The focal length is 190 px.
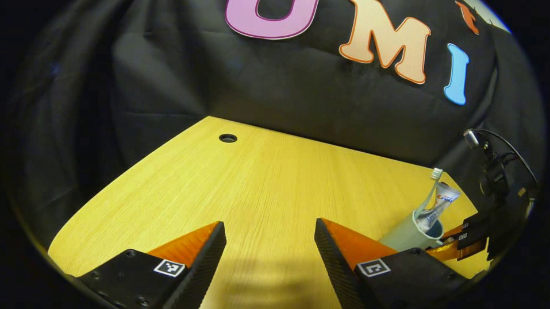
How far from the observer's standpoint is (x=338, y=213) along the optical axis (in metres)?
0.321

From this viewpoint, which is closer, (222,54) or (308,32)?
(308,32)

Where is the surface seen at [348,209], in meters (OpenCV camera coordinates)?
(0.148, 0.127, 0.336)

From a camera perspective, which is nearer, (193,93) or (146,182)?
(146,182)

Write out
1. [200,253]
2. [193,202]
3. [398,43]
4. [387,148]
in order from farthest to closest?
[387,148], [398,43], [193,202], [200,253]

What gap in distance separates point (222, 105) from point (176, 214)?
435 mm

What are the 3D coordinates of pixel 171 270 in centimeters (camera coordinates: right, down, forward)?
(-5.1, 6.7, 6.3)

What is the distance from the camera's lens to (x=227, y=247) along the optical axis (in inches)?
8.58

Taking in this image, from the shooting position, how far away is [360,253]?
3.64 inches

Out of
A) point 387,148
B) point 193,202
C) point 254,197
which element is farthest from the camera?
point 387,148

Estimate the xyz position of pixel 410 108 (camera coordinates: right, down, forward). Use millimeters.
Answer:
(465, -170, 487)

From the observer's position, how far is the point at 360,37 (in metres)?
0.389

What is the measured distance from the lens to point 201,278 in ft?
0.255

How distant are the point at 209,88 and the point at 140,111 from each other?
27.2 cm

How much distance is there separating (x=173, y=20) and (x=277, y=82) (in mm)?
434

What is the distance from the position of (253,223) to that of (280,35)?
1.722 ft

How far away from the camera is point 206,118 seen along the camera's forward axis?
0.578m

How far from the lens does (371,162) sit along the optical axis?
0.542 meters

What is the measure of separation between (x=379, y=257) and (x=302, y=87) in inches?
20.35

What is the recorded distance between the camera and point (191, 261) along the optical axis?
0.272 ft

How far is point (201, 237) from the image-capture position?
11.5cm

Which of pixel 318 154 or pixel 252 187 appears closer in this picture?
pixel 252 187

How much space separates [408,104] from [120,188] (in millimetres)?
810
